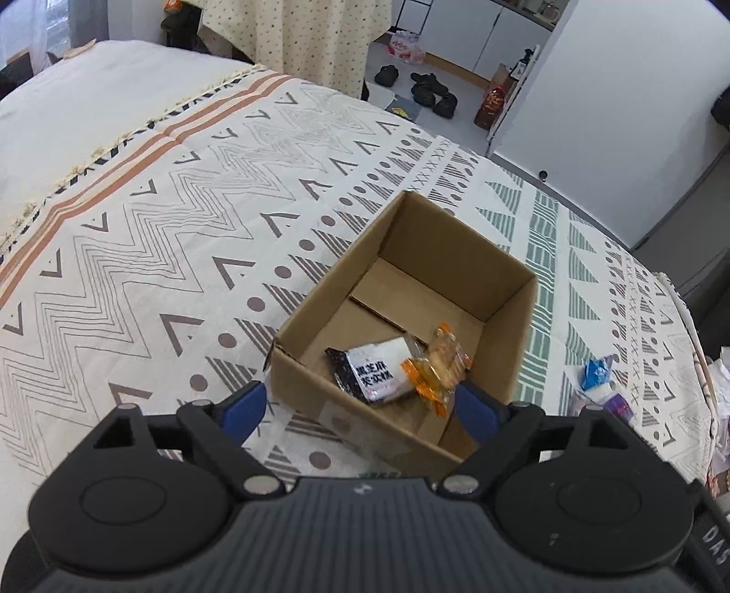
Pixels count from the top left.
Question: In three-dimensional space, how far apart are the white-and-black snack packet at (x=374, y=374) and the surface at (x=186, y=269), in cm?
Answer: About 21.2 cm

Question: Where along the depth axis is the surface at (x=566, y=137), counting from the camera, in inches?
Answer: About 46.0 in

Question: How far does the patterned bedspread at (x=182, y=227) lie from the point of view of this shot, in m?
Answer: About 0.336 m

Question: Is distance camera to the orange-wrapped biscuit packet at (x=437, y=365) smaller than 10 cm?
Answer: No

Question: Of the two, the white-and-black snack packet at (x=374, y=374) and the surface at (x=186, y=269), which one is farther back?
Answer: The surface at (x=186, y=269)

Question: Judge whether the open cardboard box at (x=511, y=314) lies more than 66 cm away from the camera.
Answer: No

